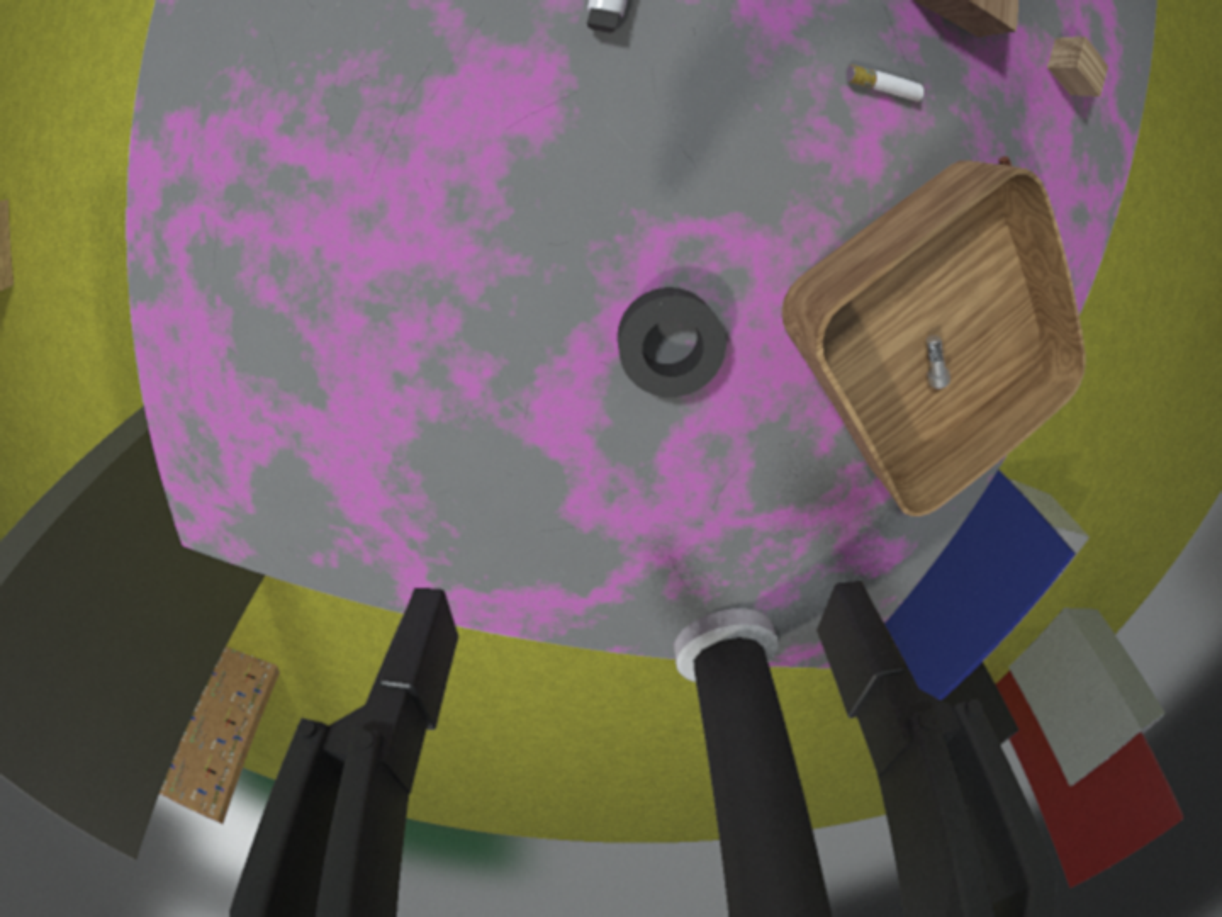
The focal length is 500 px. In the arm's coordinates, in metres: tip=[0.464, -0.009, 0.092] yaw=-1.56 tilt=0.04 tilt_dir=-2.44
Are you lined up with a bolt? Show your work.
Bolt: at (936, 364)
Spot straight below the gripper: (616, 373)
Offset right in the picture ≈ 0.198 m
Offset up in the picture ≈ 0.018 m
Picture right, in the arm's axes = (cos(yaw), sin(yaw)) = (cos(-1.56), sin(-1.56)) = (0.011, -1.000)
Picture up, in the arm's axes = (-sin(yaw), cos(yaw)) = (1.000, 0.011)
Move = offset right * picture right + offset up * picture up = 0.198 * (0.011, -1.000) + 0.018 * (1.000, 0.011) = (0.020, -0.198) m
Goal = tip + move = (0.464, -0.009) + (0.020, -0.198) = (0.484, -0.207) m
Length of the move = sqrt(0.020^2 + (-0.198)^2) = 0.199 m
Lined up (within 0.02 m)? 0.199 >= 0.02, so no
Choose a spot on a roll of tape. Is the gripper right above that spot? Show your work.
Roll of tape: at (683, 369)
Spot straight below the gripper: (616, 373)
Offset right in the picture ≈ 0.035 m
Offset up in the picture ≈ 0.008 m
Picture right, in the arm's axes = (cos(yaw), sin(yaw)) = (cos(-1.56), sin(-1.56)) = (0.011, -1.000)
Picture up, in the arm's axes = (-sin(yaw), cos(yaw)) = (1.000, 0.011)
Move = offset right * picture right + offset up * picture up = 0.035 * (0.011, -1.000) + 0.008 * (1.000, 0.011) = (0.008, -0.035) m
Goal = tip + move = (0.464, -0.009) + (0.008, -0.035) = (0.472, -0.044) m
Length of the move = sqrt(0.008^2 + (-0.035)^2) = 0.036 m
Lined up (within 0.02 m)? 0.036 >= 0.02, so no
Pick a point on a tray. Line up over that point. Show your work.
Tray: at (959, 299)
Spot straight below the gripper: (616, 373)
Offset right in the picture ≈ 0.215 m
Offset up in the picture ≈ 0.060 m
Picture right, in the arm's axes = (cos(yaw), sin(yaw)) = (cos(-1.56), sin(-1.56)) = (0.011, -1.000)
Picture up, in the arm's axes = (-sin(yaw), cos(yaw)) = (1.000, 0.011)
Move = offset right * picture right + offset up * picture up = 0.215 * (0.011, -1.000) + 0.060 * (1.000, 0.011) = (0.062, -0.214) m
Goal = tip + move = (0.464, -0.009) + (0.062, -0.214) = (0.526, -0.223) m
Length of the move = sqrt(0.062^2 + (-0.214)^2) = 0.223 m
Already lined up (within 0.02 m)? 0.223 >= 0.02, so no
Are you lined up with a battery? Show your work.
Battery: at (883, 82)
Spot straight below the gripper: (616, 373)
Offset right in the picture ≈ 0.135 m
Offset up in the picture ≈ 0.176 m
Picture right, in the arm's axes = (cos(yaw), sin(yaw)) = (cos(-1.56), sin(-1.56)) = (0.011, -1.000)
Picture up, in the arm's axes = (-sin(yaw), cos(yaw)) = (1.000, 0.011)
Move = offset right * picture right + offset up * picture up = 0.135 * (0.011, -1.000) + 0.176 * (1.000, 0.011) = (0.177, -0.133) m
Goal = tip + move = (0.464, -0.009) + (0.177, -0.133) = (0.641, -0.142) m
Length of the move = sqrt(0.177^2 + (-0.133)^2) = 0.221 m
Lined up (within 0.02 m)? 0.221 >= 0.02, so no
